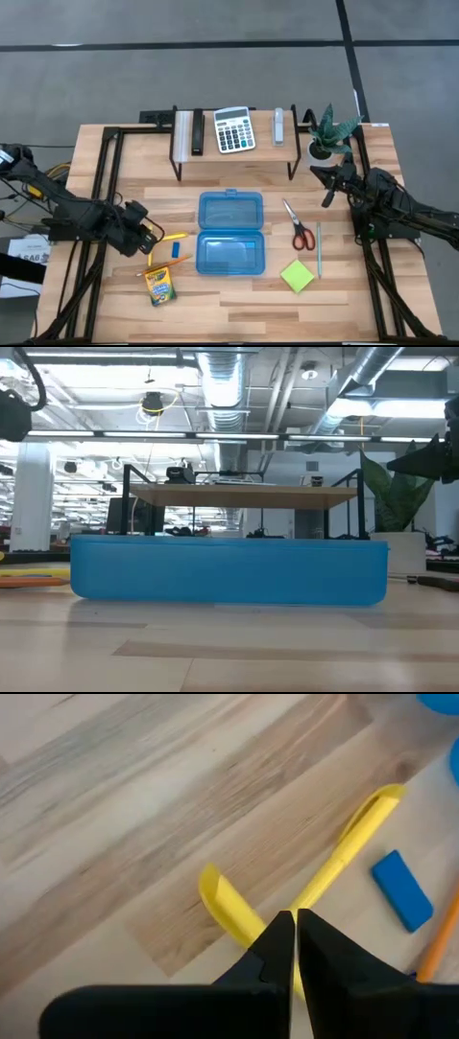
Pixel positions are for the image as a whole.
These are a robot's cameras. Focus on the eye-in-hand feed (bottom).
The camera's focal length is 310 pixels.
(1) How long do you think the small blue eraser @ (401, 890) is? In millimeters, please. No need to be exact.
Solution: 48
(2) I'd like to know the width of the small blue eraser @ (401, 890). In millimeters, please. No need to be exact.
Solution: 23
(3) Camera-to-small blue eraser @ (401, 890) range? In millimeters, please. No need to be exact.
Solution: 191
